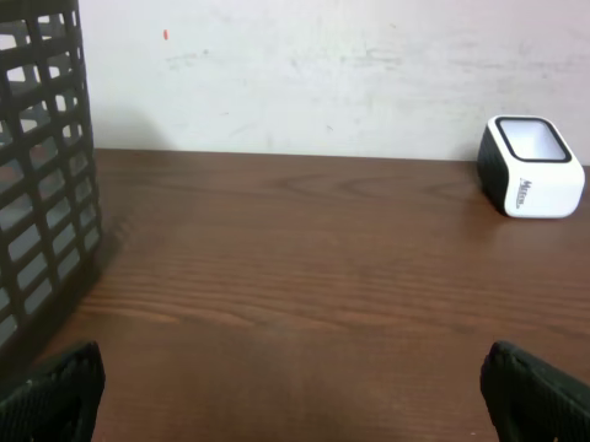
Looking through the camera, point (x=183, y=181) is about 53.3 centimeters away.
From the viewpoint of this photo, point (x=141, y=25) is 52.4 centimeters away.
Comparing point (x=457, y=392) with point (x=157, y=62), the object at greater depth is point (x=157, y=62).
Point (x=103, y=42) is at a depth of 53.7 centimeters.
